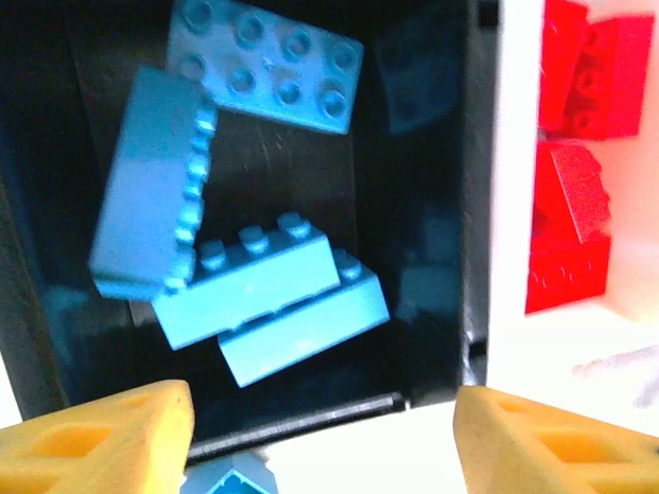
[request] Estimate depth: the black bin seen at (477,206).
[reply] The camera is separated from the black bin seen at (477,206) by 11.0 centimetres.
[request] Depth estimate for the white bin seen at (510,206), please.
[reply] The camera is separated from the white bin seen at (510,206) by 11.3 centimetres.
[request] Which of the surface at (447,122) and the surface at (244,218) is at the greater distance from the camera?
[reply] Comparing the surface at (244,218) and the surface at (447,122), the more distant object is the surface at (244,218).
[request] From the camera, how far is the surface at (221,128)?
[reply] The camera sees the surface at (221,128) at a depth of 15.6 centimetres.
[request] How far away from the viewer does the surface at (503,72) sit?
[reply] Relative to the camera, the surface at (503,72) sits at a depth of 10.3 centimetres.
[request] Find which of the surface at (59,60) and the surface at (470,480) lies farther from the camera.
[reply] Between the surface at (59,60) and the surface at (470,480), the greater distance from the camera belongs to the surface at (59,60).
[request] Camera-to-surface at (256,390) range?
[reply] The surface at (256,390) sits 16.4 centimetres from the camera.
